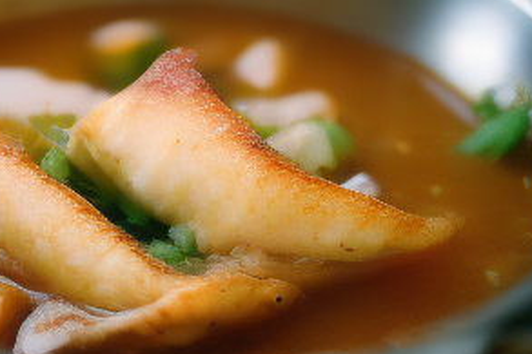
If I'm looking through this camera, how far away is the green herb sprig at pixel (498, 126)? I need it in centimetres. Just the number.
40.7

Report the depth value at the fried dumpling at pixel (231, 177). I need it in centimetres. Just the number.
36.2

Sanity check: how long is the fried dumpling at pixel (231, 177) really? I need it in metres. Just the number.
0.085

